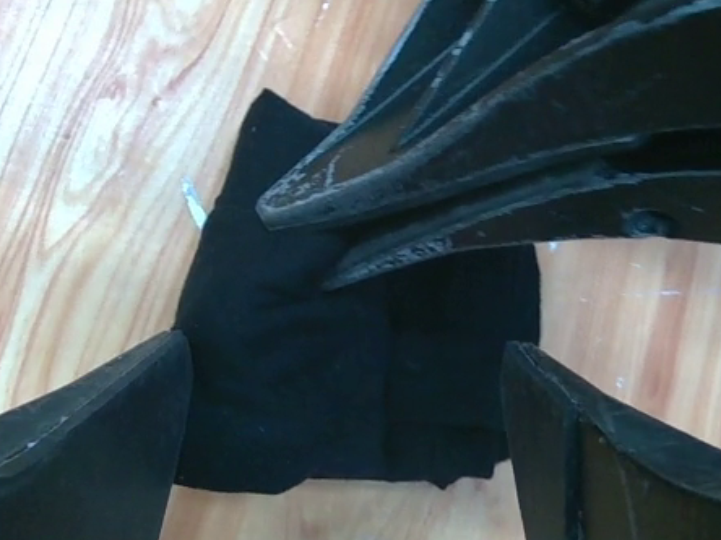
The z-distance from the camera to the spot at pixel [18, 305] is 16.7 centimetres.
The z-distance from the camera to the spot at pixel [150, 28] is 18.1 centimetres.
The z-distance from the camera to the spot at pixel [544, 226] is 12.8 centimetres.
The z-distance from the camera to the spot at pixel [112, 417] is 10.6 centimetres.
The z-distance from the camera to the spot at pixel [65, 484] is 8.9 centimetres.
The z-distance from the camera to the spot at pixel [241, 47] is 18.9 centimetres.
